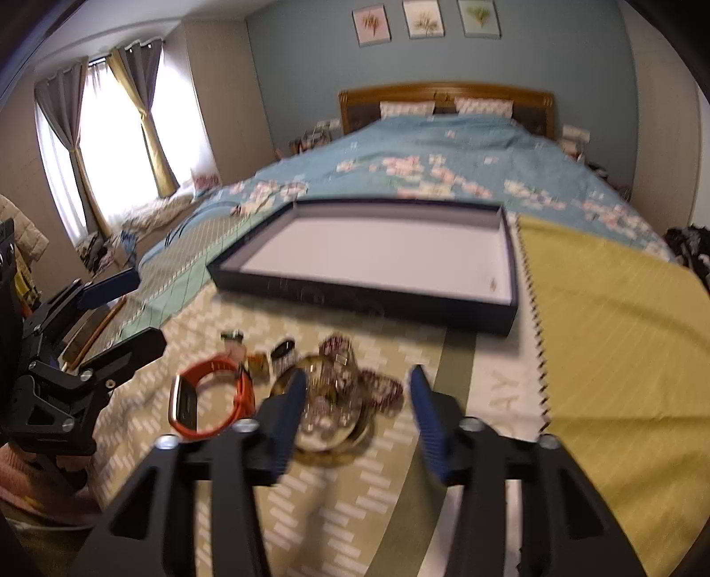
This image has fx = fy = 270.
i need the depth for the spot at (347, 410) 15.2 centimeters
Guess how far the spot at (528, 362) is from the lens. 15.5 centimeters
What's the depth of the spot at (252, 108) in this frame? 211.6 centimeters
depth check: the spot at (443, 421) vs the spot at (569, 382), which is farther the spot at (569, 382)
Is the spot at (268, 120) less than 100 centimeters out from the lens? no
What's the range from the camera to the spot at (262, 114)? 225.9 centimeters
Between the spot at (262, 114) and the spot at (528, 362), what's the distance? 317.9 centimeters
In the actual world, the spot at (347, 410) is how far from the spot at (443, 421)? 8.2 centimeters
